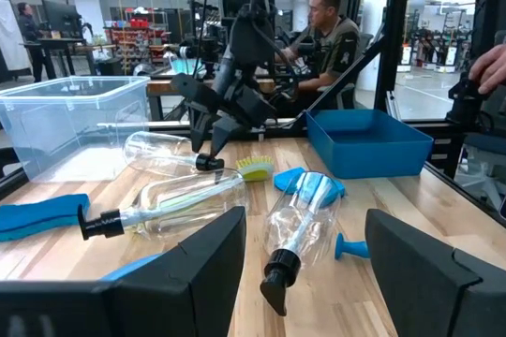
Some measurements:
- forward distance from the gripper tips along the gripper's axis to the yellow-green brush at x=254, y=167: 15.7 inches
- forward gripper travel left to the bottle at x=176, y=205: 9.0 inches
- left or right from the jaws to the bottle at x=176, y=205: left
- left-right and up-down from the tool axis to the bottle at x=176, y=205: left 5.5 inches / down 4.2 inches
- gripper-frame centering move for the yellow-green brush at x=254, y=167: left 2.5 inches / down 4.6 inches
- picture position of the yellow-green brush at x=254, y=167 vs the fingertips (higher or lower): higher
